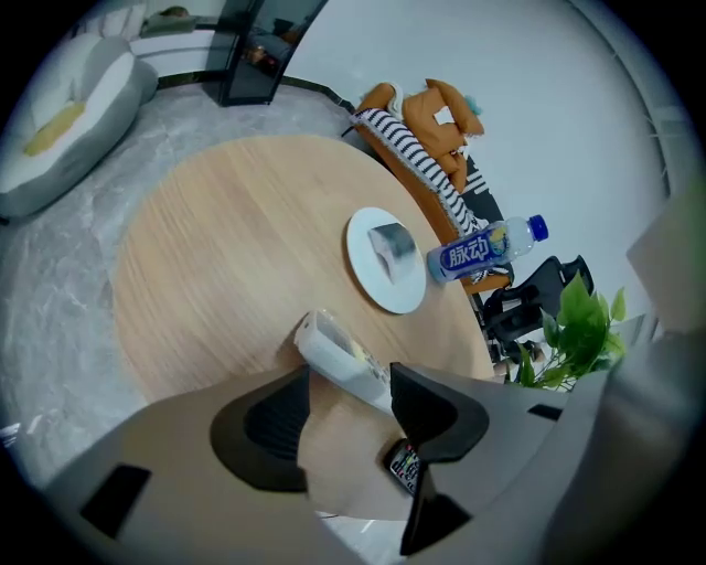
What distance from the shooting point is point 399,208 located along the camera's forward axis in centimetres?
28.8

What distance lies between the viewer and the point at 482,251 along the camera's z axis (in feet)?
0.72

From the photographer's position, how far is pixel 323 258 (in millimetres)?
163

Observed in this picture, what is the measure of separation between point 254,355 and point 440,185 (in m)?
1.27

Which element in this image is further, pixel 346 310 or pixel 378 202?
pixel 378 202

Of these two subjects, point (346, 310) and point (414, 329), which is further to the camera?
point (414, 329)

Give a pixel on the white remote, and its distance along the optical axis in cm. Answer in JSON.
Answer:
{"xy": [330, 348], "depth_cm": 10.0}

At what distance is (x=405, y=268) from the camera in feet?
0.69

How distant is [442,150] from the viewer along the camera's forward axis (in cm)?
96.5

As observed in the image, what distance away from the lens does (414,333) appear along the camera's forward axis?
216 millimetres

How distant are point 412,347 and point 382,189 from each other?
0.26m

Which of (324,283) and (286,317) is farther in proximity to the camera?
(324,283)

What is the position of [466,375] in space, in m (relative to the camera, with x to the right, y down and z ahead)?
(0.248, 0.196, 0.293)

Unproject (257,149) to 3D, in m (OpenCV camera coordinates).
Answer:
(-0.107, -0.155, 0.146)

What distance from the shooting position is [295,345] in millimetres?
125

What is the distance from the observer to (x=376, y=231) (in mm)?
200

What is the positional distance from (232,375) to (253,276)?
0.07 m

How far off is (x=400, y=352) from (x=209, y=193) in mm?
260
